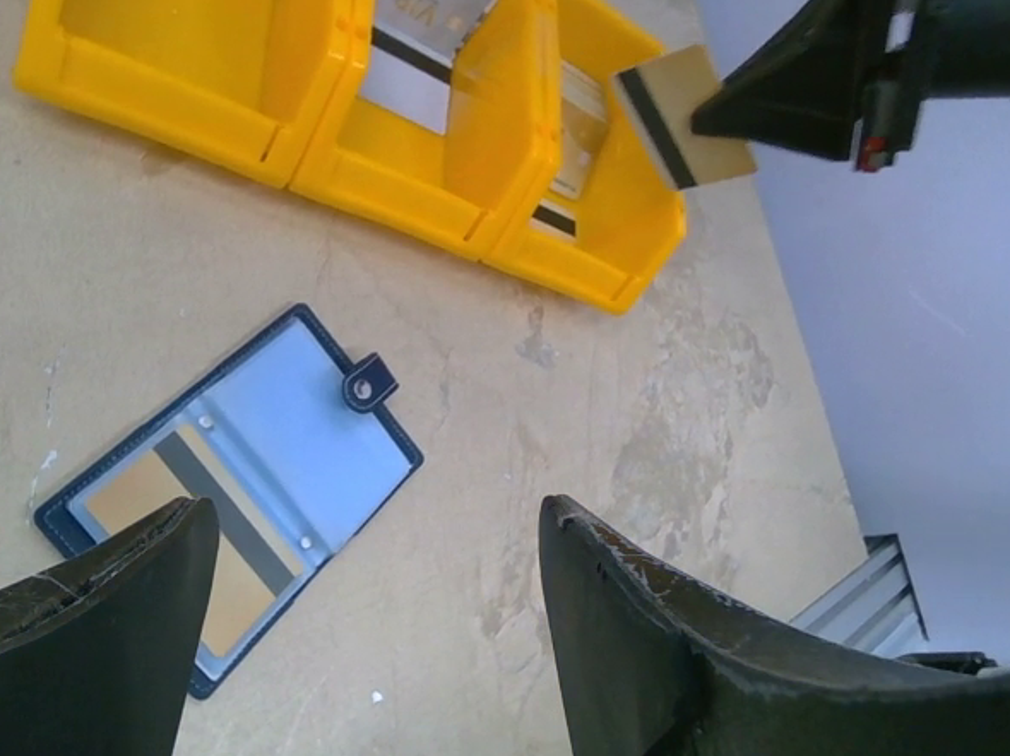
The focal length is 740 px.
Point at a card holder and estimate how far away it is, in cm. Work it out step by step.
Pixel: (278, 442)
Opposite edges: (171, 403), (323, 566)
Span in the image = √((323 − 171)² + (566 − 403)²) = 223 px
Actual span ≈ 10.1 cm
Distance from the camera = focal length × actual span / span in the image = 740 × 10.1 / 223 = 33.5 cm
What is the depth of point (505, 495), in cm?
42.5
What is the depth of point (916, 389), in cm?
63.0
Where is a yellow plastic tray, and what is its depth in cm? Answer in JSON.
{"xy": [197, 59], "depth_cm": 36.3}
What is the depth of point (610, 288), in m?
0.46
